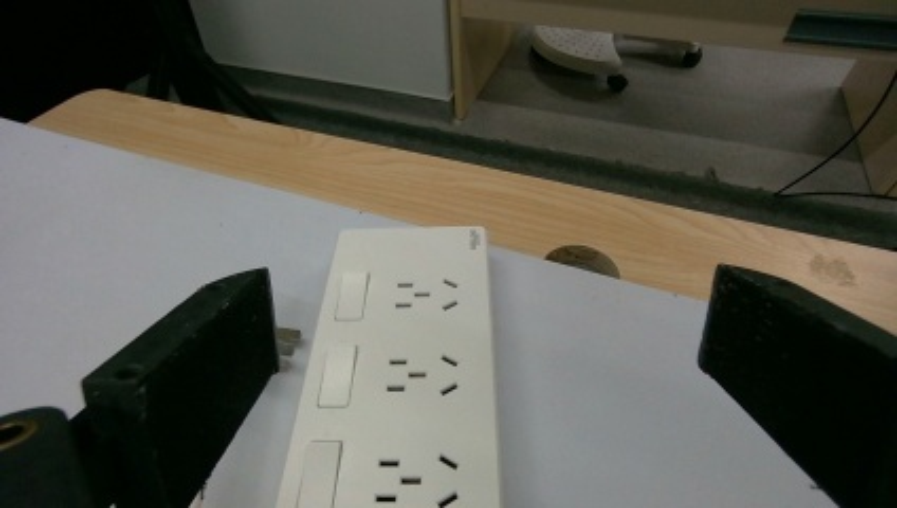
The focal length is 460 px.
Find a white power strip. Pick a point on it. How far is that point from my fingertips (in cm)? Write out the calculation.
Where the fingertips would meet: pixel (484, 280), depth ≈ 11.2 cm
White power strip: pixel (394, 447), depth ≈ 18.3 cm
Forward = object depth - fingertip depth = 18.3 - 11.2 = 7.1 cm
Right of the fingertips ≈ -3.0 cm
Down from the fingertips ≈ 7.1 cm
Distance = sqrt(forward^2 + right^2 + down^2) = sqrt(7.1^2 + (-3.0)^2 + 7.1^2) = 10.5 cm
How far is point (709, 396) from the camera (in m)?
0.216
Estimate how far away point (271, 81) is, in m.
1.698
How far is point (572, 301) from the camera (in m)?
0.257
